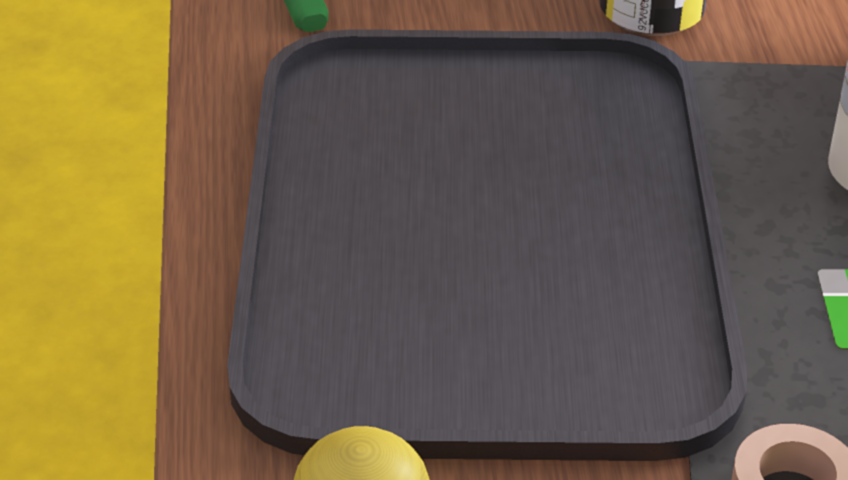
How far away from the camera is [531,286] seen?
841 mm

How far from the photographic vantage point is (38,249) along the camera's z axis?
1767 mm

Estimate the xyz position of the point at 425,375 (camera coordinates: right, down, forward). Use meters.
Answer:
(0.001, 0.061, 0.796)

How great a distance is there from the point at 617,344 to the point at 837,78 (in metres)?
0.253

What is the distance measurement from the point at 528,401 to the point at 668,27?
0.300 metres

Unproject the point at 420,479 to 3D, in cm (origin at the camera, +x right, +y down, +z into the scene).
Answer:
(-0.1, 9.5, 70.0)

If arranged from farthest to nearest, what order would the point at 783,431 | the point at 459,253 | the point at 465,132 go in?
the point at 465,132, the point at 459,253, the point at 783,431

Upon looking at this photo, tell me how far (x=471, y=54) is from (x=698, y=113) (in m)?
0.135

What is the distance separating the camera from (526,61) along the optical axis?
38.53 inches

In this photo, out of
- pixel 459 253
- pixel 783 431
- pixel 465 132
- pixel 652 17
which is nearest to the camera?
pixel 783 431

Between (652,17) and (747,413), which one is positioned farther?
(652,17)

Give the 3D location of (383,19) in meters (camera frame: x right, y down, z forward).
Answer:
(-0.023, -0.127, 1.018)

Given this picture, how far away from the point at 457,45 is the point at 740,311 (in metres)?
0.245

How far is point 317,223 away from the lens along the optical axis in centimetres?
87.4

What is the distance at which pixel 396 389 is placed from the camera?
0.790 metres

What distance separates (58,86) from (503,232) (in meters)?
1.201

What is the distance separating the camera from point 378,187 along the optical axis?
2.939 ft

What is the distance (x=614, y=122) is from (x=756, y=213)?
9.6cm

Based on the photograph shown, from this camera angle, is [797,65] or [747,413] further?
[797,65]

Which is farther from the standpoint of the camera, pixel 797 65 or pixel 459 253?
pixel 797 65

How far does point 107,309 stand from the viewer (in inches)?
67.01

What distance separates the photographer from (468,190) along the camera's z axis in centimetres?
89.4

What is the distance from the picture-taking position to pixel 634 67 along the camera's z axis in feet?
3.199
